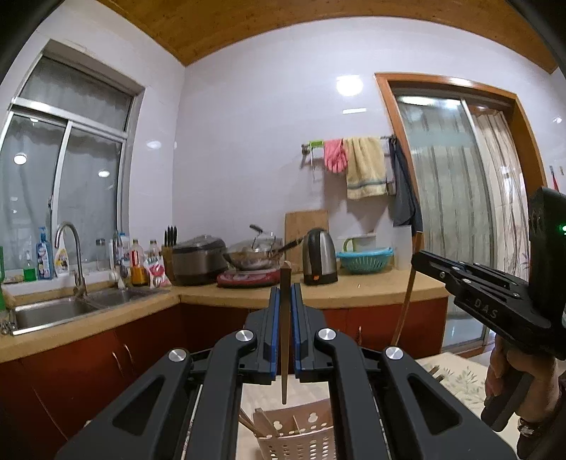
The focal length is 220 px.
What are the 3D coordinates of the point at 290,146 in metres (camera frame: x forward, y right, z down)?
(1.304, 0.039, -0.587)

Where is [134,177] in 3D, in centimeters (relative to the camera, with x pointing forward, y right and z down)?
(121.2, -104.8, -42.9)

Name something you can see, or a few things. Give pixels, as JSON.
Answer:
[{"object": "holder", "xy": [300, 435]}, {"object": "upright chopstick", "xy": [284, 340]}]

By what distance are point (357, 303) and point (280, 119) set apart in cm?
124.3

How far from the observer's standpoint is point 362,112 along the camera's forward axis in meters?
1.163

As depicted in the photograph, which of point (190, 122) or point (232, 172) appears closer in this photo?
point (232, 172)

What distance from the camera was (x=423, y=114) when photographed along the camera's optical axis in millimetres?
1233

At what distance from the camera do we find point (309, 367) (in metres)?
0.066

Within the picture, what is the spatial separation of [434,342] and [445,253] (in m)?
0.941

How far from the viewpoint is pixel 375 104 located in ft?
3.721

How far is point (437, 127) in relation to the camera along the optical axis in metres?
1.210

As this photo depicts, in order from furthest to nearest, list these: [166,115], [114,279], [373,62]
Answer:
[166,115]
[373,62]
[114,279]

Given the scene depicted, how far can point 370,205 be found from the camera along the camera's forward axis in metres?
1.174

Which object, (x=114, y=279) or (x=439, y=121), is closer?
(x=114, y=279)

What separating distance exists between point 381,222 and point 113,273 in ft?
5.173

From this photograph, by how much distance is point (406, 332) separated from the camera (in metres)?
0.620

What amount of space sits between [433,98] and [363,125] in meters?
0.806

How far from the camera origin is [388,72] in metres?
1.086
